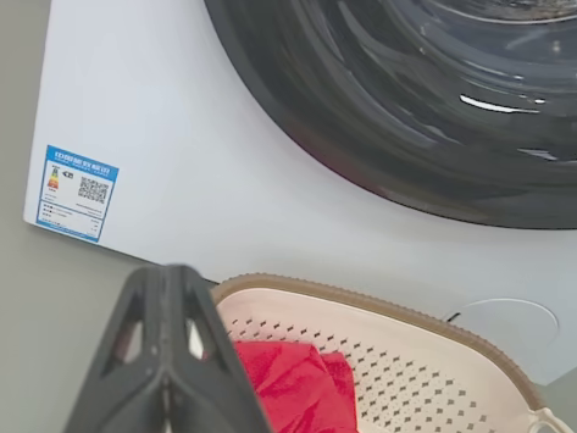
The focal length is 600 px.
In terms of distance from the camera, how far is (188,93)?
0.46 meters

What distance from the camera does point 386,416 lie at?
24.23 inches

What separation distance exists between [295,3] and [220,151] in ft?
0.50

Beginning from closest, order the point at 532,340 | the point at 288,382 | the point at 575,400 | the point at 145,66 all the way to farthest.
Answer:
the point at 145,66 → the point at 288,382 → the point at 532,340 → the point at 575,400

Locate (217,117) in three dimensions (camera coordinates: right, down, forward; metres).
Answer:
(-0.057, -0.080, 0.478)

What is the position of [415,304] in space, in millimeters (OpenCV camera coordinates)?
(125, 89, 638)

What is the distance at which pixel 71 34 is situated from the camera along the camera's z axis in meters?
0.43

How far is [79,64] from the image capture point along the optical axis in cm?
44.6

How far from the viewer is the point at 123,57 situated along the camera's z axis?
44.1 centimetres

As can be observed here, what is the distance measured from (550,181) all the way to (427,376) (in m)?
0.21

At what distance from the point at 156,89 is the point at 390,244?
0.26 m

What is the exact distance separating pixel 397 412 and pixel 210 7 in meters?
0.43

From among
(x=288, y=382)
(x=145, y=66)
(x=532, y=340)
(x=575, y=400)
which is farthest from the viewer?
(x=575, y=400)

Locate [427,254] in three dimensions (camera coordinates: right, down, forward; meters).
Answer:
(0.125, 0.034, 0.582)

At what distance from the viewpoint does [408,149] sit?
18.18 inches

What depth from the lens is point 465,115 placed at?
45.7 centimetres

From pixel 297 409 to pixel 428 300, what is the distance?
19.7cm

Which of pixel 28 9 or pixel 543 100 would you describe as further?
pixel 28 9

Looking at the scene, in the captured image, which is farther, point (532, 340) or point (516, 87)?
point (532, 340)

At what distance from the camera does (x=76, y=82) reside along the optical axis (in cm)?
45.9

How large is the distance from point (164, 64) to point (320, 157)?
140mm

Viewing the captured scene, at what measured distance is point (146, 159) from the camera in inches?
20.22

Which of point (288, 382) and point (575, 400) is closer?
point (288, 382)
